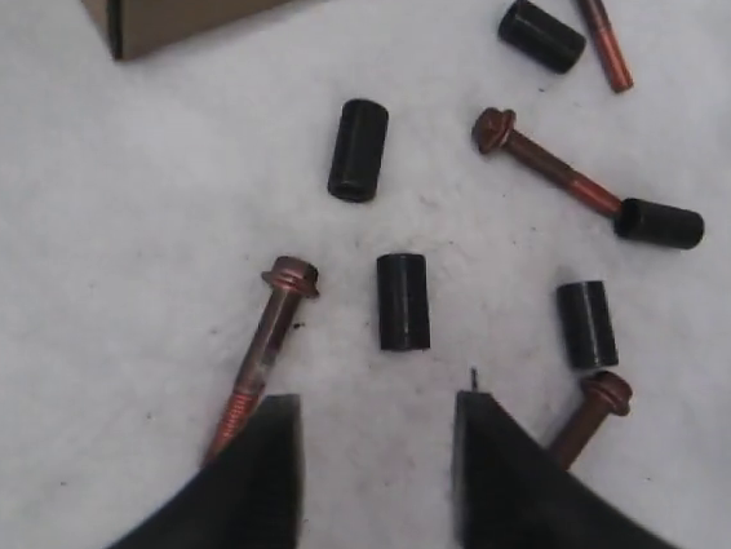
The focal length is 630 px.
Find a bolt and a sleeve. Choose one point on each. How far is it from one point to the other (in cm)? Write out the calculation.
Bolt: pixel (265, 350), depth ≈ 20.4 cm
Sleeve: pixel (403, 301), depth ≈ 21.9 cm
Offset across the image ≈ 4.8 cm
Depth offset = 21.9 - 20.4 = 1.5 cm
Total distance = sqrt(offset across the image^2 + depth offset^2) = sqrt(4.8^2 + 1.5^2) = 5.0 cm
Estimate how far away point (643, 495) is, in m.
0.258
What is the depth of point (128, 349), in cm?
19.8
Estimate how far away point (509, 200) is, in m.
0.261
